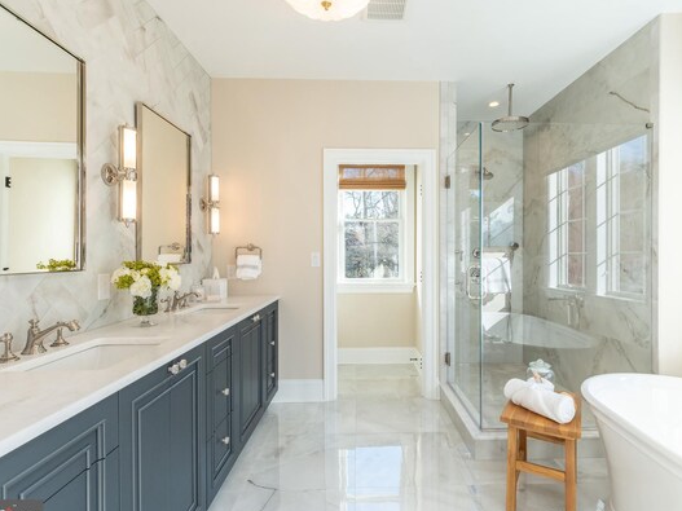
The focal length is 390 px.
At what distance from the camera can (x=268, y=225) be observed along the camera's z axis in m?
3.34

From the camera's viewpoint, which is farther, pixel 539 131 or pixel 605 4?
pixel 539 131

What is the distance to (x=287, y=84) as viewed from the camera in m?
3.31

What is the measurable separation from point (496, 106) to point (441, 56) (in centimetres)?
125

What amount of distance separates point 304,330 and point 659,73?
10.1 ft

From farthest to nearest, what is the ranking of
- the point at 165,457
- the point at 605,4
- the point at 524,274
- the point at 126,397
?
the point at 524,274, the point at 605,4, the point at 165,457, the point at 126,397

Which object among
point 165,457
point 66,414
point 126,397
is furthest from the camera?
point 165,457

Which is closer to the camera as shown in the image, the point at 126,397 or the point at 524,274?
the point at 126,397

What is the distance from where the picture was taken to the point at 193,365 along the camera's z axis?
1.69m

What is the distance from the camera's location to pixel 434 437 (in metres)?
2.62

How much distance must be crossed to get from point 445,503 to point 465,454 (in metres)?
0.49

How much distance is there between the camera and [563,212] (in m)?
2.97

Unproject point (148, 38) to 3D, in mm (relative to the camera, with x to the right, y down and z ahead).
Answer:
(-1126, -1281, 2372)

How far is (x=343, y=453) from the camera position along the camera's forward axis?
248 centimetres

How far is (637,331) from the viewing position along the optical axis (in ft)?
8.10

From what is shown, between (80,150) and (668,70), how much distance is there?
10.7 feet

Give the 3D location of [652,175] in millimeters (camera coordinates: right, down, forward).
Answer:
(1975, -508, 2329)

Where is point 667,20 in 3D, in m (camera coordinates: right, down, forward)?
(2.02, -1.46, 2.27)

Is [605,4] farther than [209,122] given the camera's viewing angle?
No

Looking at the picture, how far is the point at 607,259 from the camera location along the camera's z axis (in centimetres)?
269

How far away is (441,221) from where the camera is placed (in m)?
3.30

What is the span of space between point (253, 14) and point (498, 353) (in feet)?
9.49

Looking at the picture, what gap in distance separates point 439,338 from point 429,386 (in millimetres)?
424
